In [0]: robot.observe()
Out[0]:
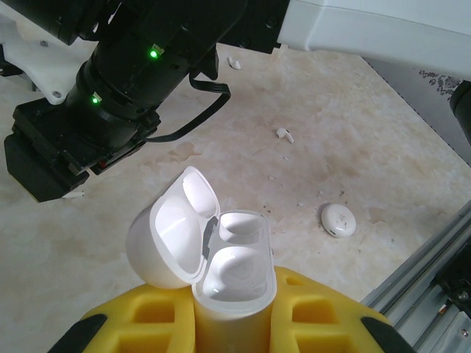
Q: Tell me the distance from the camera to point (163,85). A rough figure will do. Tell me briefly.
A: Point (163,85) lies at roughly 18 centimeters from the camera.
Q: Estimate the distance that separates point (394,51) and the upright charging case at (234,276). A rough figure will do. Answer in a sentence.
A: Between point (394,51) and the upright charging case at (234,276), the distance is 15 centimeters.
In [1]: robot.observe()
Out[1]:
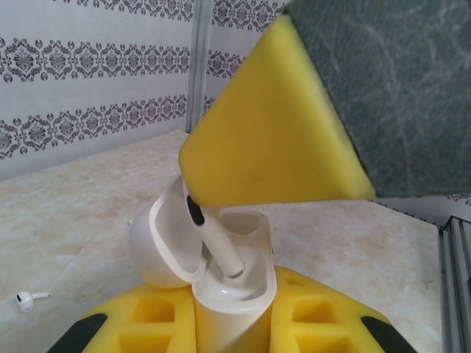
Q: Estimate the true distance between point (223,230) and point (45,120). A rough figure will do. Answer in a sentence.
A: The actual distance between point (223,230) and point (45,120) is close to 62 centimeters.
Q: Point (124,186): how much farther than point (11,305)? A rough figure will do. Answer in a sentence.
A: The additional distance from the camera to point (124,186), beyond point (11,305), is 25 centimeters.
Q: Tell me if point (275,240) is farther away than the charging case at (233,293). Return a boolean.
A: True
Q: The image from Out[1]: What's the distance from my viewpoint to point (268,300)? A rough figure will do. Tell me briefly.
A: In camera coordinates, point (268,300) has a depth of 7 centimeters.
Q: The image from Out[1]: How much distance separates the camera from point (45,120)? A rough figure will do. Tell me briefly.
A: The camera's distance to point (45,120) comes out to 56 centimeters.
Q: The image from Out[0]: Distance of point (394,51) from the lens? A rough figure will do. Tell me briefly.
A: The distance between the lens and point (394,51) is 15 centimeters.
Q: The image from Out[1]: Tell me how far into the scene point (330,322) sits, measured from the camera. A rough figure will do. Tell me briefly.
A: The range from the camera to point (330,322) is 6 centimeters.
